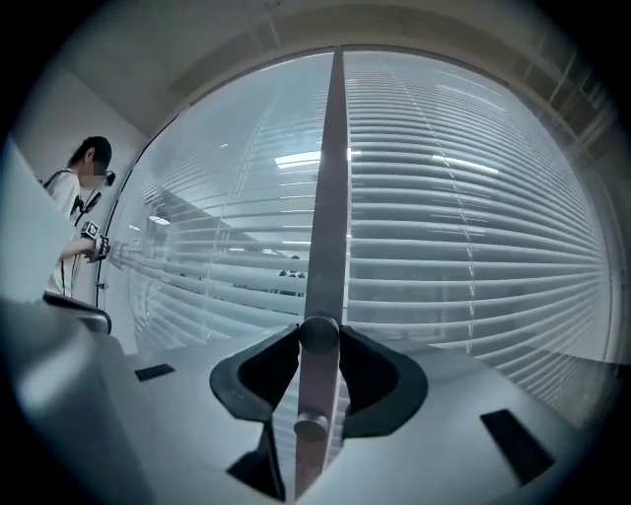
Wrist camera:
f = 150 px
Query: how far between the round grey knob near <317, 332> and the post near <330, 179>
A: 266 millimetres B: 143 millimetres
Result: B
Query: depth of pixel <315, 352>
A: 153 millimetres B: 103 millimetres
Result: B
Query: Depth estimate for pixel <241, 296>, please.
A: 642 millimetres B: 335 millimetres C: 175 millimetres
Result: C
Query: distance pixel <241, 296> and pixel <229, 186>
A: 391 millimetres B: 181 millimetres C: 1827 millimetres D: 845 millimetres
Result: B
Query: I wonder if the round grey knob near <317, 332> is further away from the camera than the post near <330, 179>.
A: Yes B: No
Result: B
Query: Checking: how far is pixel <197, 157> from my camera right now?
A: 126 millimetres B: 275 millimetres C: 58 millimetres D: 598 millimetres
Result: B
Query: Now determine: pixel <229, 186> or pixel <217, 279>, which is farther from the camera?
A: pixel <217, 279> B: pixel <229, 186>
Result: B
